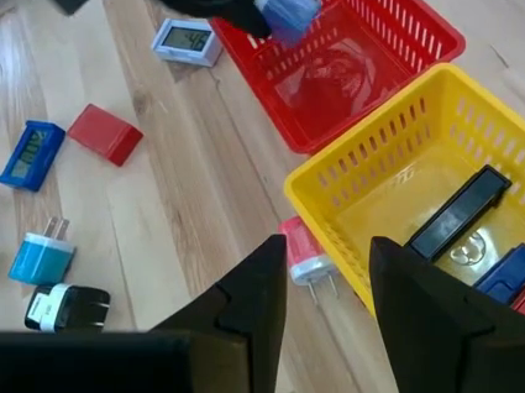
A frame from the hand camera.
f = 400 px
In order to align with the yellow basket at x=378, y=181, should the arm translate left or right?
Right
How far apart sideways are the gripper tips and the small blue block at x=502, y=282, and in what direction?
Right by 0.089 m
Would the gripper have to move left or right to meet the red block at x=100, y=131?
Left
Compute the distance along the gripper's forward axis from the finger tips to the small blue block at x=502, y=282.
About 0.066 m
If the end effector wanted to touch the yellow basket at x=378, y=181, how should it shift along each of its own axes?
Right by 0.044 m, down by 0.033 m, forward by 0.144 m
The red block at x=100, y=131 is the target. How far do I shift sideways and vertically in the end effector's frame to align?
Left by 0.172 m, down by 0.021 m
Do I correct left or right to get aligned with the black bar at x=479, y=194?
Right
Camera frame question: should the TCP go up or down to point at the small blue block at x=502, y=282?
Down
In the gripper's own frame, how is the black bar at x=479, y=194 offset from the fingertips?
Right by 0.087 m, down by 0.023 m, forward by 0.097 m
